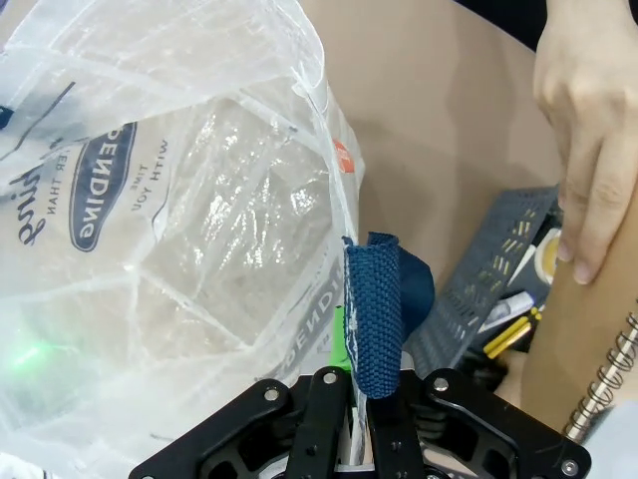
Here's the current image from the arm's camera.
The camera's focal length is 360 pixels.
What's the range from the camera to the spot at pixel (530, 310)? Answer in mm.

Approximately 376 millimetres.

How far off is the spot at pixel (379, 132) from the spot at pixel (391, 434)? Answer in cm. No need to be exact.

Approximately 33 centimetres.

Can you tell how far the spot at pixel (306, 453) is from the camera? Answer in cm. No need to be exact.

Approximately 8 centimetres.

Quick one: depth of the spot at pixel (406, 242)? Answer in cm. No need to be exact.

Approximately 38 centimetres.

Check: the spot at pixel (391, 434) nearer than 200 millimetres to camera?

Yep.

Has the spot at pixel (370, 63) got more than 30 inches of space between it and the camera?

Nope.

